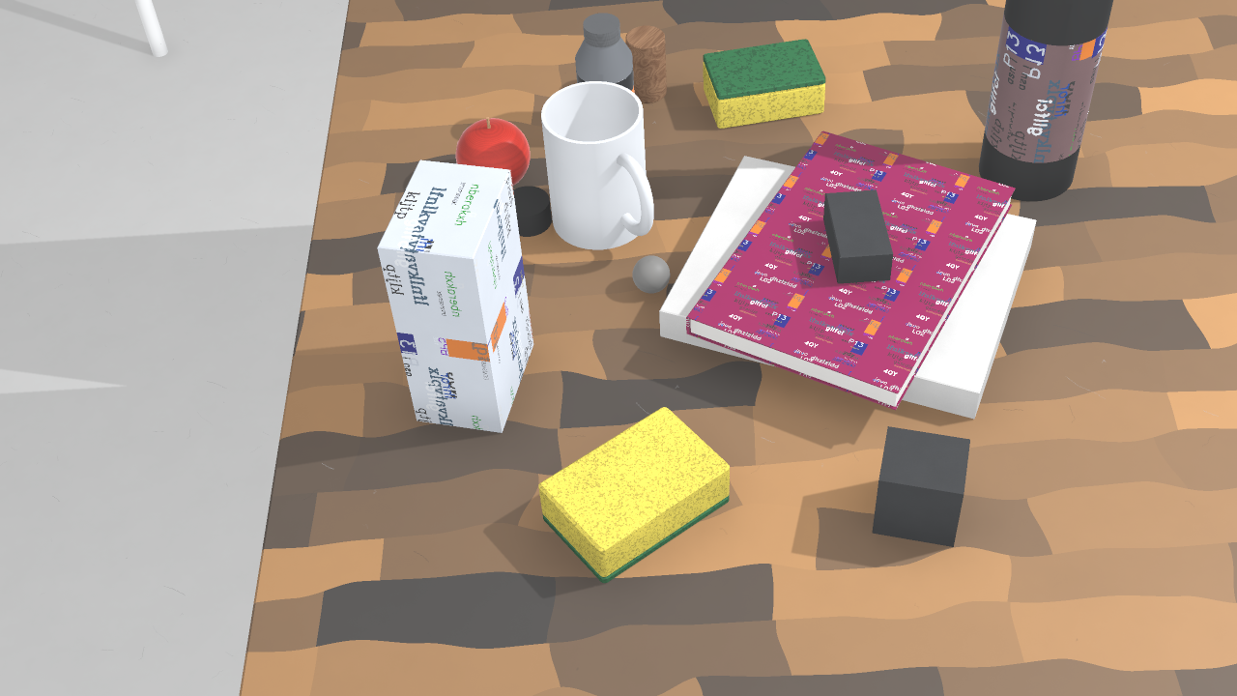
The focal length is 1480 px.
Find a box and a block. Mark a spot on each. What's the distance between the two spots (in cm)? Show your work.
Box: pixel (458, 294), depth ≈ 95.0 cm
Block: pixel (921, 486), depth ≈ 92.6 cm
Gap in the image plane ≈ 31.7 cm
Depth gap = 95.0 − 92.6 = 2.4 cm
Total distance = √(gap in the image plane² + depth gap²) = √(31.7² + 2.4²) = 31.8 cm
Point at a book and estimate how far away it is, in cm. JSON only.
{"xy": [854, 322], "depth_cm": 104.1}
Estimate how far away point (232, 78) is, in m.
2.644
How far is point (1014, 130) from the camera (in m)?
1.146
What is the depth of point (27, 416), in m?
2.107
